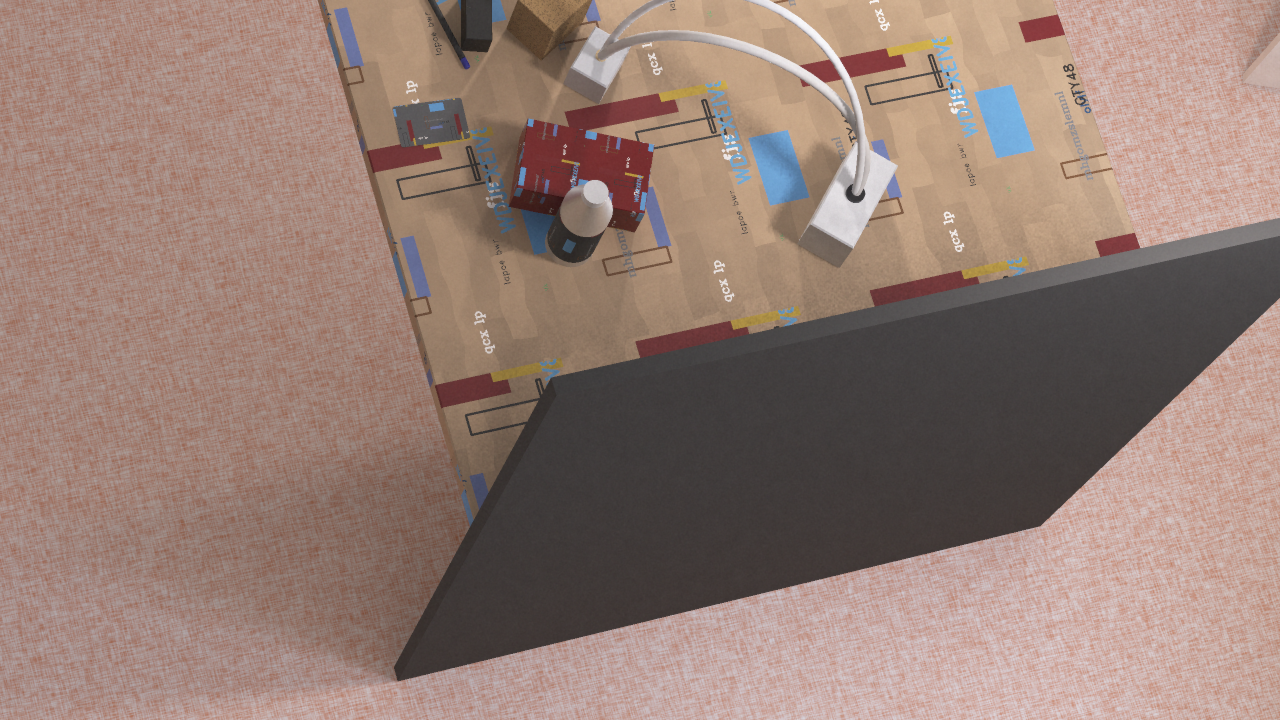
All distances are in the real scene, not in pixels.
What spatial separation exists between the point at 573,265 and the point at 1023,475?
0.73 metres

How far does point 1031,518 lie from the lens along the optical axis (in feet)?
16.10

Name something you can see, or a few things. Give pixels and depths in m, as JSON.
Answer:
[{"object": "card", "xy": [431, 122], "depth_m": 4.305}, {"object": "box", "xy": [579, 163], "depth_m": 4.262}]

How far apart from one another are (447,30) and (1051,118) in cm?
77.1

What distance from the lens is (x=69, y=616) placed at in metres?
4.65

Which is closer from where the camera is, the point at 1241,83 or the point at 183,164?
the point at 183,164

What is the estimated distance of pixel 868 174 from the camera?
4.29 m

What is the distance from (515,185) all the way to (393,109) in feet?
0.59

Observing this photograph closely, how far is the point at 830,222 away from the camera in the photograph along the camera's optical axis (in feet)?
14.08

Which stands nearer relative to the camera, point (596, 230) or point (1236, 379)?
point (596, 230)

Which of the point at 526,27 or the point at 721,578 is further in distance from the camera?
the point at 721,578

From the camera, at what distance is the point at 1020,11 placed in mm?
4524

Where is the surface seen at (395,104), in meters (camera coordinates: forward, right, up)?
(4.305, -0.295, 0.309)

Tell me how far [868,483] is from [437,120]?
0.70 metres

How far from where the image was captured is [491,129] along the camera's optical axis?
14.171ft

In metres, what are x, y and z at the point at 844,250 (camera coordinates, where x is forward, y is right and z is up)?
(4.304, 0.247, 0.132)

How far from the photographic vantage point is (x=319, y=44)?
16.402 feet

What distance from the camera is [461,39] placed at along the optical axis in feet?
14.26
